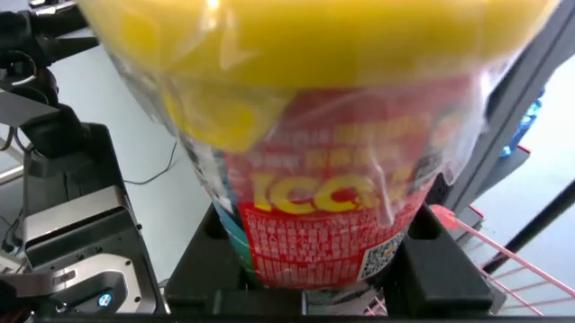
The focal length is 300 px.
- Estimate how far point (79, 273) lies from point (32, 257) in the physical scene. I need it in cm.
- It comes to 8.1 cm.
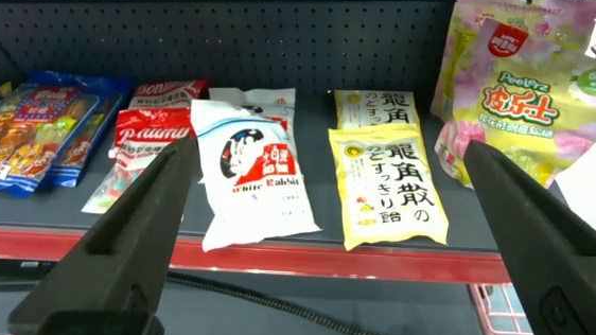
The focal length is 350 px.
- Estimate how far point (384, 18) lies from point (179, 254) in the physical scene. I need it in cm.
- It comes to 35.4 cm.
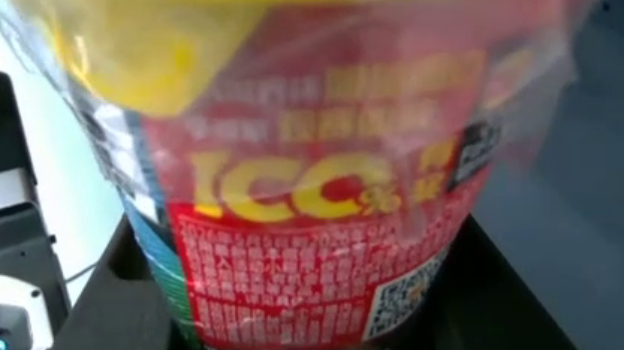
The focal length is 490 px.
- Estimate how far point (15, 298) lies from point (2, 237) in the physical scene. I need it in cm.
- It comes to 6.2 cm.
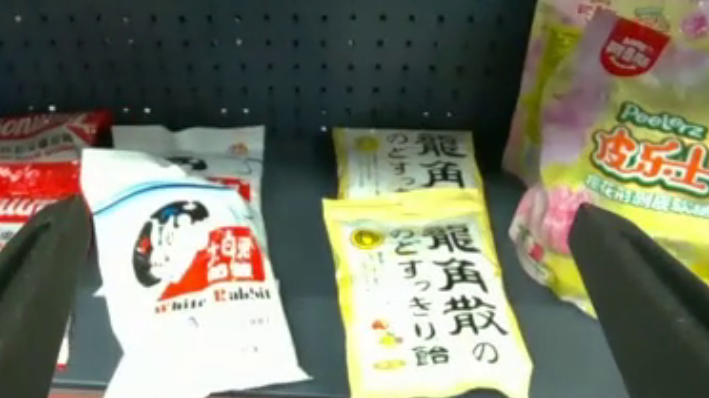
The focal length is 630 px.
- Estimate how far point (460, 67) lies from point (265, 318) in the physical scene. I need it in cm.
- It comes to 24.5 cm.
